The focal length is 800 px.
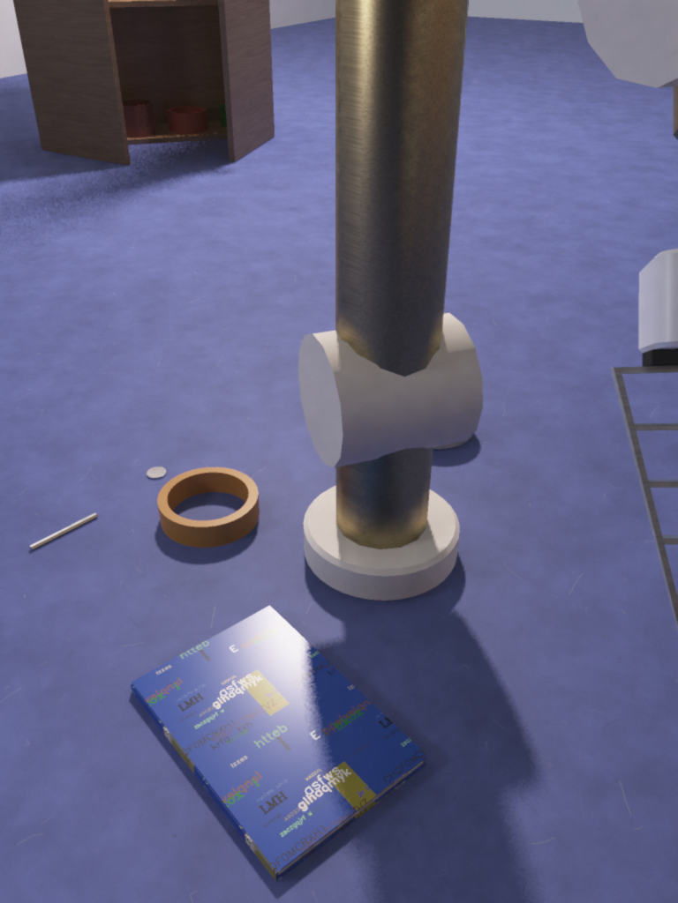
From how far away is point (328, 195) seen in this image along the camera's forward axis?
1652mm

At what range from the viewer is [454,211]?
1565 millimetres

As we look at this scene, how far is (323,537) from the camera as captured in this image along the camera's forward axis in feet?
2.25

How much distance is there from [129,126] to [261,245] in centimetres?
85.3

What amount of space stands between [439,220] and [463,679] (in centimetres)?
33.3

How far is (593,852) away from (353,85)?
0.49 m

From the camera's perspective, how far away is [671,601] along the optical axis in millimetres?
307

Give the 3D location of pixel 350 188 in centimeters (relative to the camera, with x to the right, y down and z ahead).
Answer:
(0.8, -17.2, 52.4)

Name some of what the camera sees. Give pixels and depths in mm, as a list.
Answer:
- coin [156,473]: 823 mm

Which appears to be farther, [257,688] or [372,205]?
[257,688]

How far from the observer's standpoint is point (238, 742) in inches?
21.48

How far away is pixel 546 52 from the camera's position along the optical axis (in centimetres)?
341.0

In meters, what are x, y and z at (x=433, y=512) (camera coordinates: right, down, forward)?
(0.084, 0.055, 0.716)

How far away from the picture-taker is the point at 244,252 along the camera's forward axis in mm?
1369

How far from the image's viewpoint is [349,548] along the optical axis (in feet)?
2.21

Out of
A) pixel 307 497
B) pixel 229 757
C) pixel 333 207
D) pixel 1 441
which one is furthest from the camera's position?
pixel 333 207

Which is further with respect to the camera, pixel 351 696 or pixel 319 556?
pixel 319 556

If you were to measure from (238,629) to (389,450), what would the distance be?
0.18 meters
